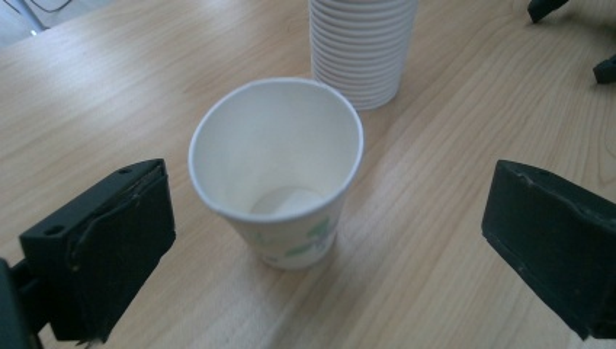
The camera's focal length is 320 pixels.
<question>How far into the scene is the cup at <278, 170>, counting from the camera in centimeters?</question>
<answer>Approximately 19.3 centimeters.</answer>
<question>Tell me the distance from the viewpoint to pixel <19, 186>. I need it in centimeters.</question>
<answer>21.9 centimeters, roughly.</answer>
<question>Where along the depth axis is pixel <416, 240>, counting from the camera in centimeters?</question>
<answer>Roughly 18.3 centimeters from the viewpoint.</answer>
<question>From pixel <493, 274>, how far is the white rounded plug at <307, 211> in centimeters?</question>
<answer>I can't spot any white rounded plug.</answer>
